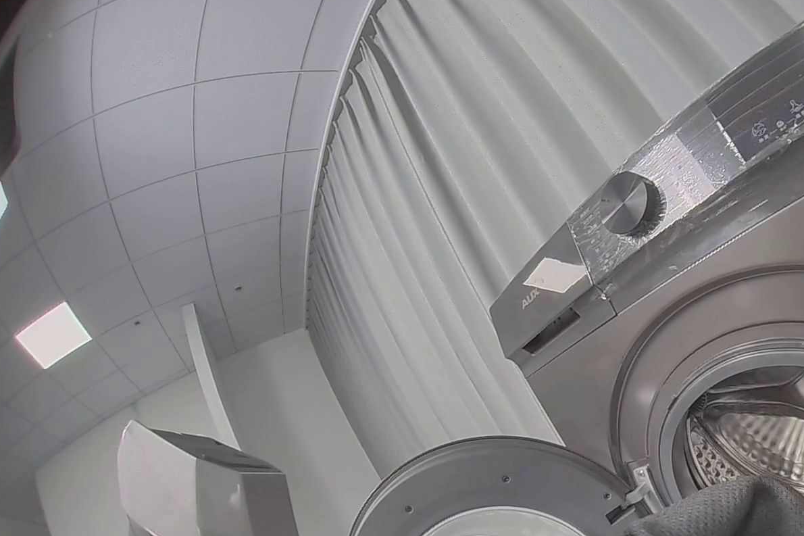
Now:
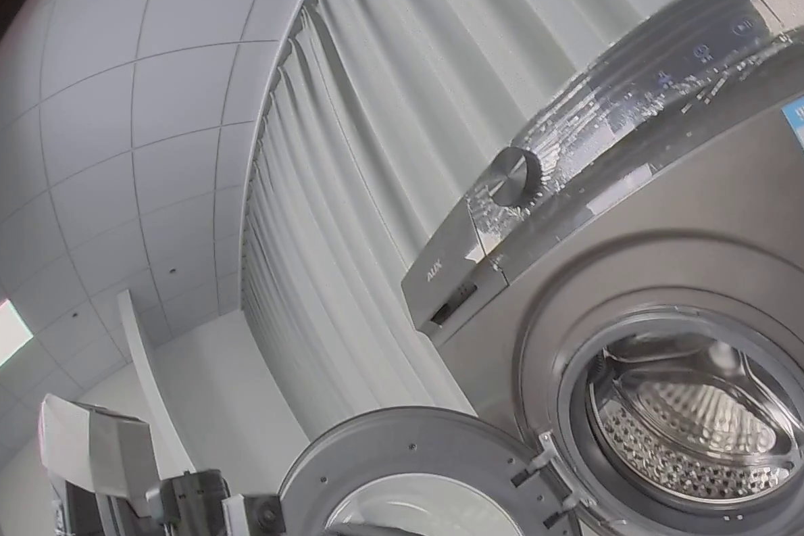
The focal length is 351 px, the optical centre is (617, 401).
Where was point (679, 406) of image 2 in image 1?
[760, 438]
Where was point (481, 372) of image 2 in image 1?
[577, 403]
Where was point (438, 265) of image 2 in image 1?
[534, 292]
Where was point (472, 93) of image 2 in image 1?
[543, 123]
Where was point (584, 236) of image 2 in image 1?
[706, 266]
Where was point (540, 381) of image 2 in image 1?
[641, 413]
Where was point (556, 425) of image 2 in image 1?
[654, 459]
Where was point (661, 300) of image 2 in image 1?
[785, 334]
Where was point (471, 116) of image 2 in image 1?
[542, 146]
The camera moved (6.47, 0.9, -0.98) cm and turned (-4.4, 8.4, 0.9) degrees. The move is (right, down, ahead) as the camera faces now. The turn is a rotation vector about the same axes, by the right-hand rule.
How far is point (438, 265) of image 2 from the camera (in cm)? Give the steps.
In image 1: (534, 292)
Lens distortion: too large to triangulate
Estimated depth ≈ 40.7 cm
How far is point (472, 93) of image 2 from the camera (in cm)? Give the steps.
In image 1: (543, 123)
Lens distortion: too large to triangulate
Estimated depth ≈ 75.4 cm
